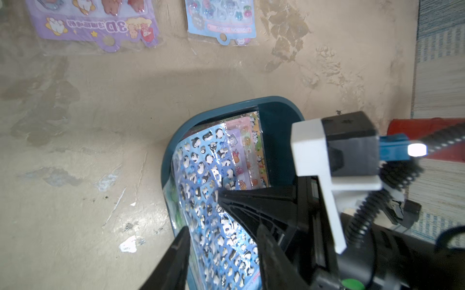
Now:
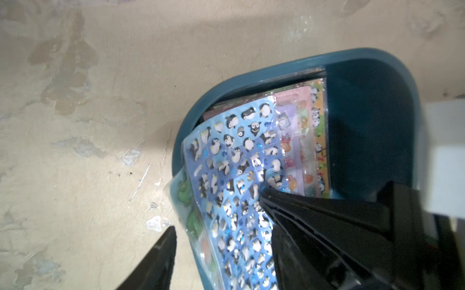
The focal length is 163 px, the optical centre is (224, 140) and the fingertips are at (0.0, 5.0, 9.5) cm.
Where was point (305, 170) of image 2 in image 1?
[251, 175]
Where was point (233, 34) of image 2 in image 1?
[196, 81]
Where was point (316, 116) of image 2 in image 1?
[255, 136]
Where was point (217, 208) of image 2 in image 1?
[191, 210]
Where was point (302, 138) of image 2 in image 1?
[247, 152]
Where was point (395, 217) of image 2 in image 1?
[298, 190]
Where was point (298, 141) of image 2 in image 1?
[244, 154]
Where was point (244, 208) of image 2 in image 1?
[209, 210]
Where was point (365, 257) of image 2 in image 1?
[283, 216]
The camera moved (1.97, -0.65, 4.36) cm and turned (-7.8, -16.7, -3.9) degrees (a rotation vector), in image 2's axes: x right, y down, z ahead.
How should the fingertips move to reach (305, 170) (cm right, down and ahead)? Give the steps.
Match in image 1: (251, 175)
Lens distortion: small
With the camera's turn undone = (251, 175) rotated by (7.8, 16.7, 3.9) degrees = (301, 158)
Disparity in y = 158 - 170 = -12 px
Pixels from centre = 158 - 140 = 18 px
Depth = (focal length × move down - pixels from centre × move ahead) / disparity = (163 × (-0.65) - 18 × 4.36) / (-12) = (-105.95 - 78.48) / (-12) = -184.43 / (-12) = 15.4 cm
Right of the camera ≈ 7.6 cm
Down from the camera ≈ 2.6 cm
From the fingertips = (right, down, depth) - fingertips = (7.6, 2.6, 15.4) - (0.0, 5.0, 9.5) = (7.6, -2.4, 5.9) cm
If I closed now, would that point be between the fingertips? no
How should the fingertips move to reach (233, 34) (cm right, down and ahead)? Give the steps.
Match in image 1: (196, 81)
Lens distortion: small
With the camera's turn undone = (196, 81) rotated by (7.8, 16.7, 3.9) degrees = (249, 54)
Disparity in y = 54 - 34 = 20 px
Pixels from centre = 54 - 140 = -86 px
Depth = (focal length × move down - pixels from centre × move ahead) / disparity = (163 × (-0.65) - (-86) × 4.36) / 20 = (-105.95 - (-374.96)) / 20 = 269.01 / 20 = 13.5 cm
Right of the camera ≈ 0.7 cm
Down from the camera ≈ -8.3 cm
From the fingertips = (right, down, depth) - fingertips = (0.7, -8.3, 13.5) - (0.0, 5.0, 9.5) = (0.7, -13.3, 4.0) cm
If I closed now, would that point be between the fingertips? no
